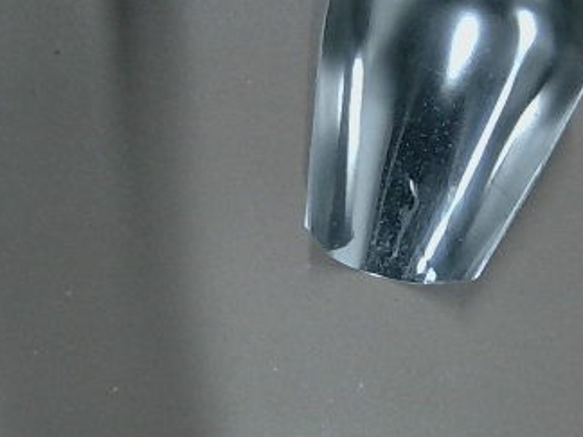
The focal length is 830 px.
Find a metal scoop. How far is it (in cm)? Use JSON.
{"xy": [456, 132], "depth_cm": 30.8}
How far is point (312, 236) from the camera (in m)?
0.334
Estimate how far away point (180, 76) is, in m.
0.332
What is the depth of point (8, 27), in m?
0.331
